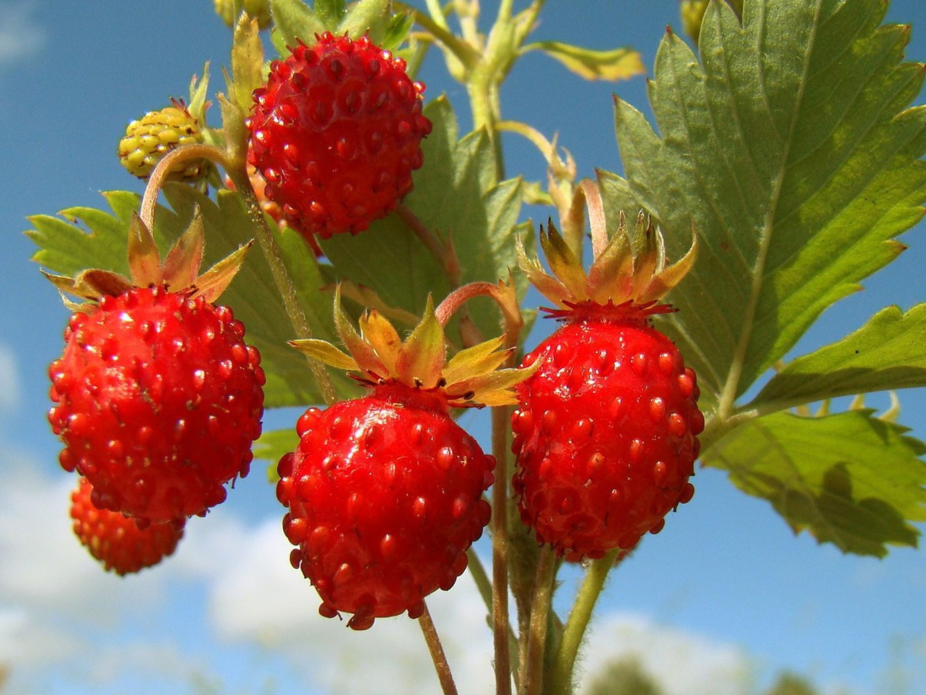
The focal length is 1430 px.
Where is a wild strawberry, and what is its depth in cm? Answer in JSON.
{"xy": [604, 403], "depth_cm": 8.7}
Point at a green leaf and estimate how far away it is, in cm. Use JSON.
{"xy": [220, 242], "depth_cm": 10.6}
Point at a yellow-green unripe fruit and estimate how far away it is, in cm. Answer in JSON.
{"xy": [160, 143], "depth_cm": 10.3}
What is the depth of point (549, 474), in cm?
8.6
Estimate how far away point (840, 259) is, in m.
0.10
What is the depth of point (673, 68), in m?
0.10
